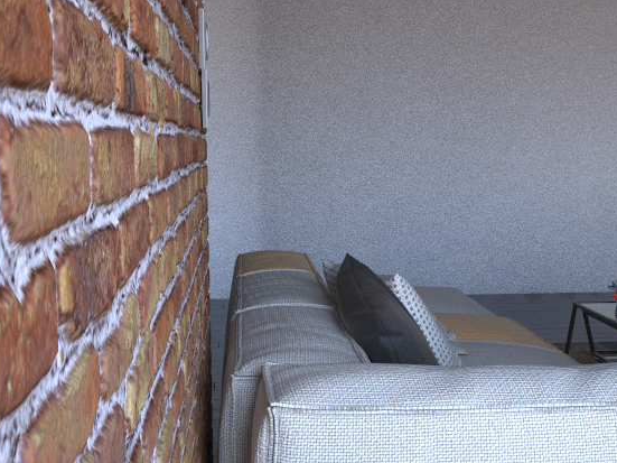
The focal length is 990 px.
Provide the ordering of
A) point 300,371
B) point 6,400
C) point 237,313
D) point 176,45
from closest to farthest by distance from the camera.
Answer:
point 6,400
point 176,45
point 300,371
point 237,313

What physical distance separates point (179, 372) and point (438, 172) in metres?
5.45

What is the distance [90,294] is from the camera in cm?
59

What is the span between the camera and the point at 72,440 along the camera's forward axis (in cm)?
52

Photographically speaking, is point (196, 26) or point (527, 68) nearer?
point (196, 26)

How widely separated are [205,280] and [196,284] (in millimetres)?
455

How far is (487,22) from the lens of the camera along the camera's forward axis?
666cm

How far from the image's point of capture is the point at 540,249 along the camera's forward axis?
6820mm

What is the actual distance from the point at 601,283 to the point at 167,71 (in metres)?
6.04

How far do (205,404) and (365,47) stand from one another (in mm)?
4747

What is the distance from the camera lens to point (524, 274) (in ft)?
22.4

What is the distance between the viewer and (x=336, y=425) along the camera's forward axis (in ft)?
4.96

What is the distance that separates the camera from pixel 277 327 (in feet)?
7.06

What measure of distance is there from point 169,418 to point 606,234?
6097 mm

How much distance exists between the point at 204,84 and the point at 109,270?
1564mm

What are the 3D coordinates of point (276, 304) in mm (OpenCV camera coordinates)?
(-80, 182, 2474)

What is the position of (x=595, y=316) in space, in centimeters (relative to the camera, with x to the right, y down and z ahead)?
(110, 33, 375)

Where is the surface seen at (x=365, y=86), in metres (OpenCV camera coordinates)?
(0.38, -0.96, 6.65)

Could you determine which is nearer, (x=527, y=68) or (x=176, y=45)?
(x=176, y=45)

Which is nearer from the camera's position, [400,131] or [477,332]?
[477,332]

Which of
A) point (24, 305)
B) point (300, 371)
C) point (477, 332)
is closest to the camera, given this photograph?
point (24, 305)

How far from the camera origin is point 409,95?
6.67 meters

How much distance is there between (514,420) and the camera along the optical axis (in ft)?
5.04
